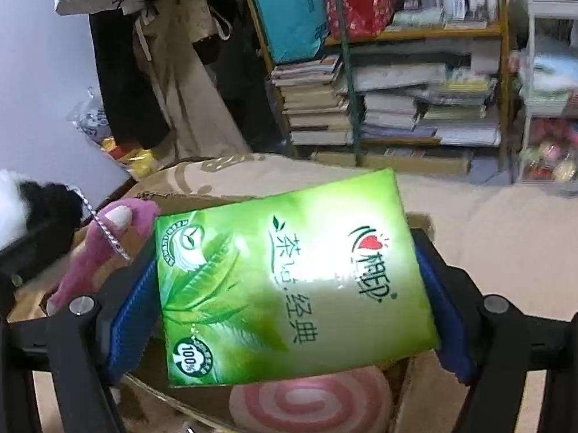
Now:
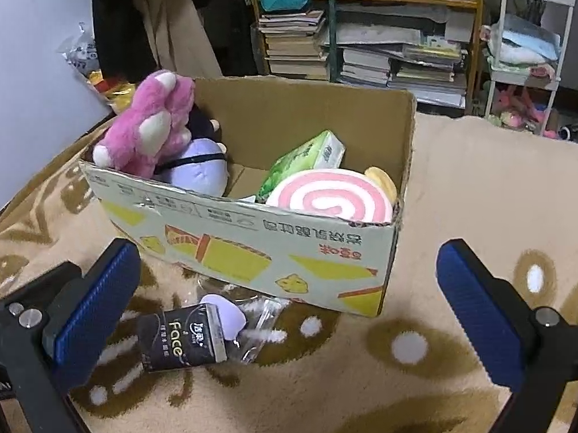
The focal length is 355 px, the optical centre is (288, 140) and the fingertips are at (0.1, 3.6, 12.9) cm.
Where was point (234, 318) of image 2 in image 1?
out of view
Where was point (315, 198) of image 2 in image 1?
[296, 390]
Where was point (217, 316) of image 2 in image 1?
out of view
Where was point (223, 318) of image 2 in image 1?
out of view
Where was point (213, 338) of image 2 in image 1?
out of view
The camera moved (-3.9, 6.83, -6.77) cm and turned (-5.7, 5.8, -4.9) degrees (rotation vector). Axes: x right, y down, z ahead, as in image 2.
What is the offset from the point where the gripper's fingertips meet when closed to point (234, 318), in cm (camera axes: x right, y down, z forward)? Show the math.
Match in image 1: out of view, so can't triangulate
Estimated depth ≈ 24.2 cm
Right of the camera ≈ -4.1 cm
Down from the camera ≈ 13.5 cm
From the fingertips = (right, down, depth) - fingertips = (-4.1, 13.5, 24.2) - (0.1, 3.6, 12.9) = (-4.2, 9.9, 11.3) cm
Between the fingers? no
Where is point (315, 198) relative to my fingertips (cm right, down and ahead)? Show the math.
Match in image 1: (296, 390)
Lens distortion: too large to triangulate
Estimated depth ≈ 21.5 cm
Right of the camera = (x - centre x) × depth / focal length = (315 - 288) × 21.5 / 355 = 1.6 cm
Down from the camera = (y - centre y) × depth / focal length = (198 - 140) × 21.5 / 355 = 3.5 cm
From the fingertips = (right, down, depth) - fingertips = (1.6, 3.5, 21.5) - (0.1, 3.6, 12.9) = (1.5, -0.1, 8.6) cm
Between the fingers? no
